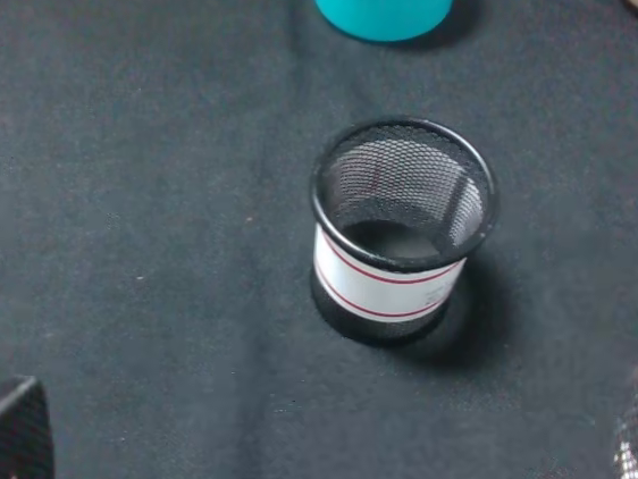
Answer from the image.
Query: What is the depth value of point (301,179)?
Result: approx. 0.439 metres
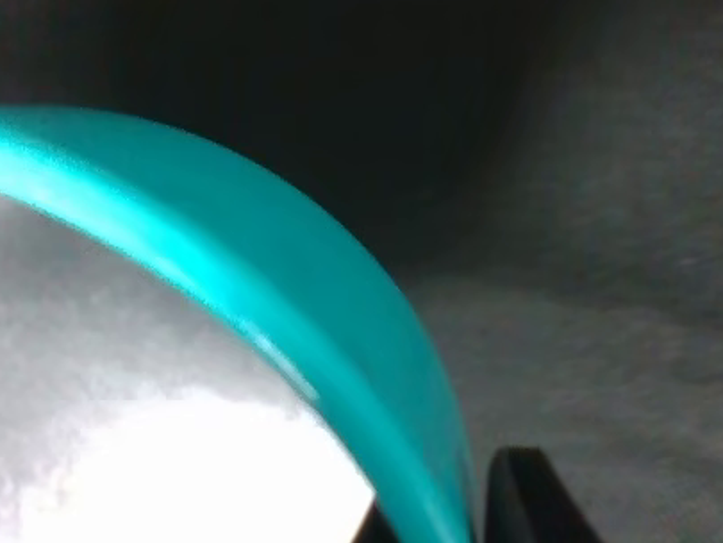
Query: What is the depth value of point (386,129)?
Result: approx. 0.246 metres
